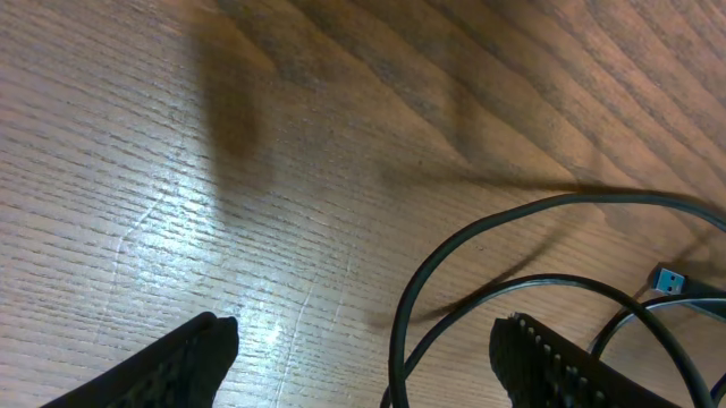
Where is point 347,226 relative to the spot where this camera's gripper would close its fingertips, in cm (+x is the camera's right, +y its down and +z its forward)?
(-0.6, -2.5, 4.9)

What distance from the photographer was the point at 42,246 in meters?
0.122

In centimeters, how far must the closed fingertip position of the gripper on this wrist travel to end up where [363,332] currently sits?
7.4

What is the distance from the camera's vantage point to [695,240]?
192mm

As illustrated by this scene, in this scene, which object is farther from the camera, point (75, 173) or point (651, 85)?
point (651, 85)

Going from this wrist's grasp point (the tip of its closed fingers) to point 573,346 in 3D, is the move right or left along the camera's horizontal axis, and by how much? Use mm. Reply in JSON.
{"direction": "right", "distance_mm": 43}

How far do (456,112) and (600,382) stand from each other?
0.099 meters

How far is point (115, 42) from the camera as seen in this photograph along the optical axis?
10.6 cm

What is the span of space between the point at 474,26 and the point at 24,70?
139mm

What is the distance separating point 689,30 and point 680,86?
0.022 m

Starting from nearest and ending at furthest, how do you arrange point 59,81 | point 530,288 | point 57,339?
point 59,81 < point 57,339 < point 530,288

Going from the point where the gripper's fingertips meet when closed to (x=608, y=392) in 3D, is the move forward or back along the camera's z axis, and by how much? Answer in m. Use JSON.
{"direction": "back", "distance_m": 0.036}

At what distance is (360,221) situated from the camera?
0.145m

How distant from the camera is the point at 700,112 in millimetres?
162

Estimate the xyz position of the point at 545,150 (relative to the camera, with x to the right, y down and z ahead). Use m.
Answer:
(0.074, -0.023, 0.152)

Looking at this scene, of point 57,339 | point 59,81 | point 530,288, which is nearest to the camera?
point 59,81

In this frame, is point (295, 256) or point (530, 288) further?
point (530, 288)

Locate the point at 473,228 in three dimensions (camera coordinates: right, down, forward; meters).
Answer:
(0.045, 0.010, 0.157)

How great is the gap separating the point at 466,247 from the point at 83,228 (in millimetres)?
145

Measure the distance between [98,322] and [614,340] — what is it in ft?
0.831

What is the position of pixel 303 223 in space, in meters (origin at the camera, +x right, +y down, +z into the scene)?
(-0.024, 0.007, 0.140)

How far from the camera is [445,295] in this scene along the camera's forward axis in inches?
6.59

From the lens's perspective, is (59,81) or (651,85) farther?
(651,85)

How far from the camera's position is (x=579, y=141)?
15.4 centimetres

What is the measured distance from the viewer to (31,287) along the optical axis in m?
0.126

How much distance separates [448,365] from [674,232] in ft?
0.439

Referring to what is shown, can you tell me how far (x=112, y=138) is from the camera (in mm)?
115
